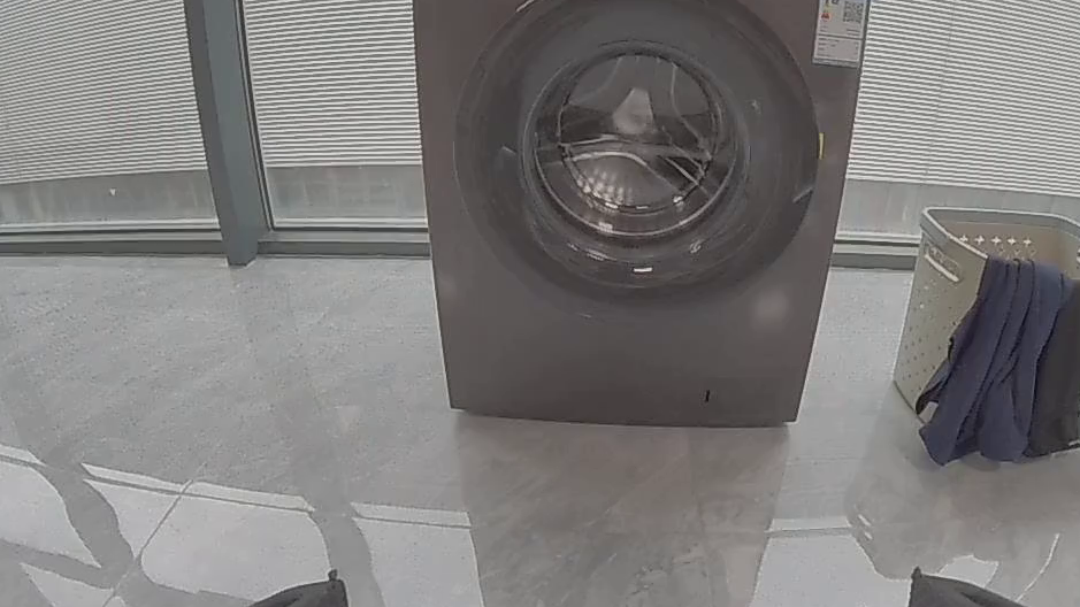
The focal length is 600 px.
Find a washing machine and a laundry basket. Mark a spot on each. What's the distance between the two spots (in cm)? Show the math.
Washing machine: pixel (635, 40), depth ≈ 71.8 cm
Laundry basket: pixel (957, 254), depth ≈ 86.9 cm
Difference across the image ≈ 57.6 cm
Depth difference = 86.9 - 71.8 = 15.1 cm
Distance = √(difference across the image² + depth difference²) = √(57.6² + 15.1²) = 59.5 cm
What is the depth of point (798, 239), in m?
0.83
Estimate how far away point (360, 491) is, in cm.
82.6
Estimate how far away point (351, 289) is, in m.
1.42
